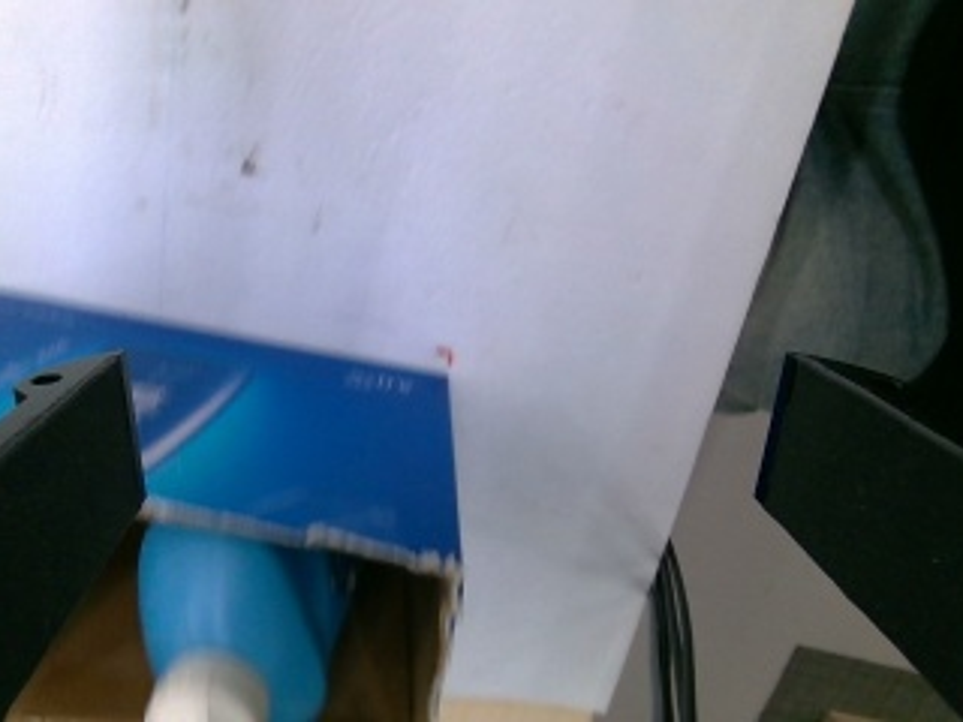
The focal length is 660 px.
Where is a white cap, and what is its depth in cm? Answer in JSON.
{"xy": [212, 690], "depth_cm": 17.8}
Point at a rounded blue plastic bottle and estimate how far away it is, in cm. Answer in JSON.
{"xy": [242, 600], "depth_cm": 19.4}
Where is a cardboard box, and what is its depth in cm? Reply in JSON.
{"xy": [296, 440], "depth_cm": 24.7}
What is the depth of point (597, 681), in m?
0.41
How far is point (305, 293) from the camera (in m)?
0.34
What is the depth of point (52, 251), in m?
0.33
